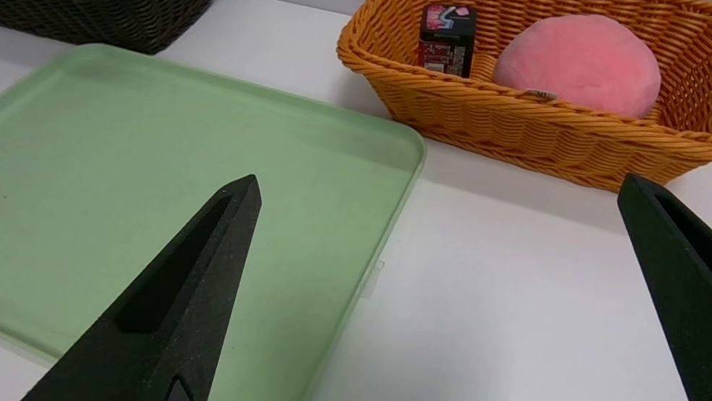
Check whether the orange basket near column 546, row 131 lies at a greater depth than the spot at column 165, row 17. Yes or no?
no

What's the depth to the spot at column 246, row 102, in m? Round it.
~0.44 metres

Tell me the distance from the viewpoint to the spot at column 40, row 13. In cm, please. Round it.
~49 centimetres

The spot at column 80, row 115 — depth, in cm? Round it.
~44 centimetres

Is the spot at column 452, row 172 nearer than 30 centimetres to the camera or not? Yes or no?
no

